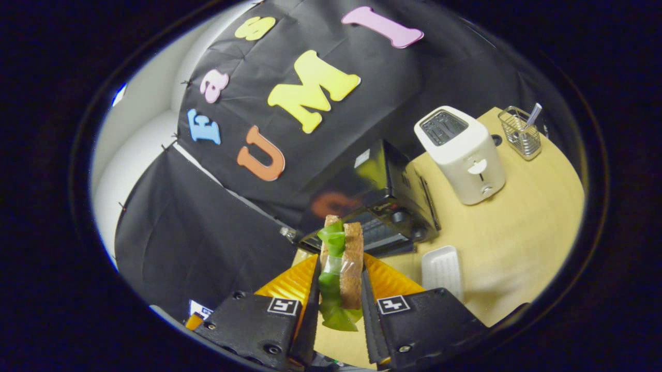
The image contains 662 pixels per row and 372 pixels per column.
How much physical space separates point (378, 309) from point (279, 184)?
0.965 m

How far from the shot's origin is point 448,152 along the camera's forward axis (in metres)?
0.218

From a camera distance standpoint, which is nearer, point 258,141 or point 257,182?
point 258,141

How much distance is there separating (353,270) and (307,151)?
2.372ft

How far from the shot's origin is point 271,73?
0.514 meters

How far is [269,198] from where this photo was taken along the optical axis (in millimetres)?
1070

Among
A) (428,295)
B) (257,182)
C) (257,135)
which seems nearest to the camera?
(428,295)

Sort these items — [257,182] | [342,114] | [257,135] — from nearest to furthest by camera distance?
[342,114], [257,135], [257,182]

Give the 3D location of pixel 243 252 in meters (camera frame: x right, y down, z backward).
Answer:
(-0.534, 0.425, -0.817)

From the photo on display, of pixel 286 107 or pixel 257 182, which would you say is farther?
pixel 257 182

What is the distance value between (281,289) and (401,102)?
64.9cm

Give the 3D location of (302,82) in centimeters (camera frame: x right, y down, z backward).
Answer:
(-12.4, -49.9, -53.5)

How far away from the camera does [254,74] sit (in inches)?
20.33

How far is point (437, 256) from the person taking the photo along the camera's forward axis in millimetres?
276

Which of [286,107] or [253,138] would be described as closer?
[286,107]

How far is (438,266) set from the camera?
0.848 ft

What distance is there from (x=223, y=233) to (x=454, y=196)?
108.0 centimetres

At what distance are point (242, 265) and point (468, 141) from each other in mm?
1194

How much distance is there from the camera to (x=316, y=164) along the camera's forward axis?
79.3cm

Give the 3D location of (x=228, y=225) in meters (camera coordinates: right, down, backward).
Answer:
(-0.603, 0.232, -0.797)

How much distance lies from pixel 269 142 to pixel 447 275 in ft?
2.974

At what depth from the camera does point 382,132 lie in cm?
59.2

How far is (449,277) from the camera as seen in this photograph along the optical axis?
0.219 m
